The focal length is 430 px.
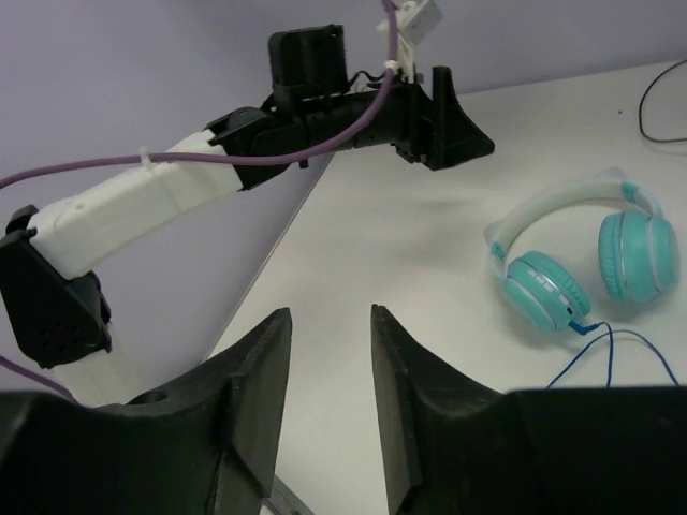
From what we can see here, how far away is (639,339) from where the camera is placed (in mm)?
391

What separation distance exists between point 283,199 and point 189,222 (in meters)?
0.22

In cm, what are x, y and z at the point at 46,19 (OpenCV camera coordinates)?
(-44.9, -36.2, 63.1)

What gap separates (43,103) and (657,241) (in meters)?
0.82

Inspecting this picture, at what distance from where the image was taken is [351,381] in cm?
56.8

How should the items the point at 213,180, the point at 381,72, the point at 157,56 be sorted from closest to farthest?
the point at 213,180
the point at 157,56
the point at 381,72

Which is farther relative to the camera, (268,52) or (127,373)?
(127,373)

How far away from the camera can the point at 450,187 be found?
65.8 centimetres

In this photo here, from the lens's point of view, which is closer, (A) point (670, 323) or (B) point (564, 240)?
(A) point (670, 323)

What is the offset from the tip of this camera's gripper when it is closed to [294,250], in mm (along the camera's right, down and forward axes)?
(-93, -39, 674)

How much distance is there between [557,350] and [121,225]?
1.412ft

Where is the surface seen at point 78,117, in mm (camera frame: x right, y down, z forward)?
(-431, -231, 677)

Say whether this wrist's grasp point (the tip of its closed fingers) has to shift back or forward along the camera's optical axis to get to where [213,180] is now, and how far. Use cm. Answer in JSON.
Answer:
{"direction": "forward", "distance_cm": 22.7}

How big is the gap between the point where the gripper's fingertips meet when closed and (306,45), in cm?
31.2

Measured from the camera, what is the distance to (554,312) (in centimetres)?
39.0

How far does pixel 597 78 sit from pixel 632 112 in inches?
3.73

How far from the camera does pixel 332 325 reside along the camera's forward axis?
648 mm

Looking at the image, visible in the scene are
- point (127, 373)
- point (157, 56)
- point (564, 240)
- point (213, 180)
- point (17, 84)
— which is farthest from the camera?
point (157, 56)

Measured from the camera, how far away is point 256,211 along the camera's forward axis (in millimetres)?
907

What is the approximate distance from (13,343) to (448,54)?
2.825 feet

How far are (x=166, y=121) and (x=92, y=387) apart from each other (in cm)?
51.9

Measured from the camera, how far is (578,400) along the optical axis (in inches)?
1.30

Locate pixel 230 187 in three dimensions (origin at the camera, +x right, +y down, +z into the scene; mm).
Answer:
(-105, -67, 386)

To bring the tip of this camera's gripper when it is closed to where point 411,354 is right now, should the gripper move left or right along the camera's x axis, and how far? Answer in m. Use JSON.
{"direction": "right", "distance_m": 0.020}

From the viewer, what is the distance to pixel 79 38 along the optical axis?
2.167 feet

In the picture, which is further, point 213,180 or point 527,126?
point 527,126

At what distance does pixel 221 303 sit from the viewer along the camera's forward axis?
0.89 meters
